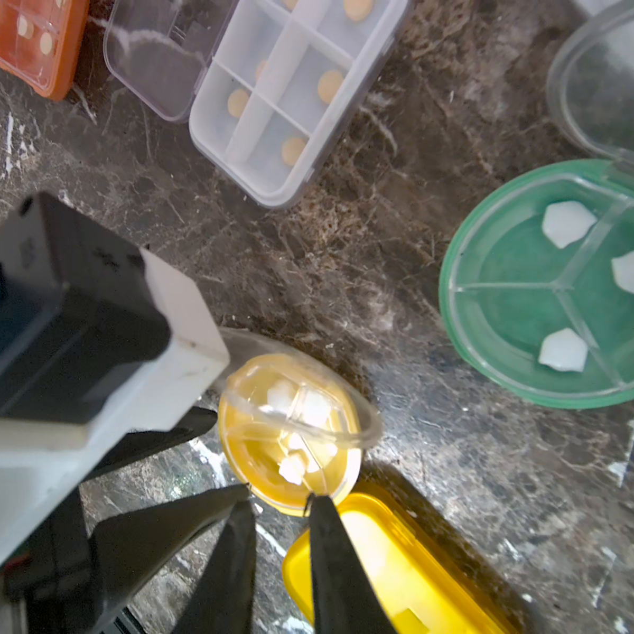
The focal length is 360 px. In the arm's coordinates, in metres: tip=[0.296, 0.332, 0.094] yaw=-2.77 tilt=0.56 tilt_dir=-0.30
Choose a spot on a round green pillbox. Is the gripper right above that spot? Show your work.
Round green pillbox: pixel (583, 285)
Going straight down, the gripper lands at: (354, 418)
Error right in the image ≈ 0.077 m
Error up in the image ≈ 0.056 m
Image right, in the arm's axes = (cos(yaw), sin(yaw)) = (cos(-2.77), sin(-2.77)) = (-0.932, -0.363)
Image up, in the arm's axes = (-sin(yaw), cos(yaw)) = (0.363, -0.932)
Move = error right × image right + error up × image up = 0.077 × (-0.932, -0.363) + 0.056 × (0.363, -0.932) = (-0.051, -0.080) m
Goal = tip + move = (0.296, 0.332) + (-0.051, -0.080) = (0.245, 0.252) m
Distance to move = √((-0.051)² + (-0.080)²) = 0.095 m
Lined up (within 0.02 m)? 0.095 ≥ 0.02, so no
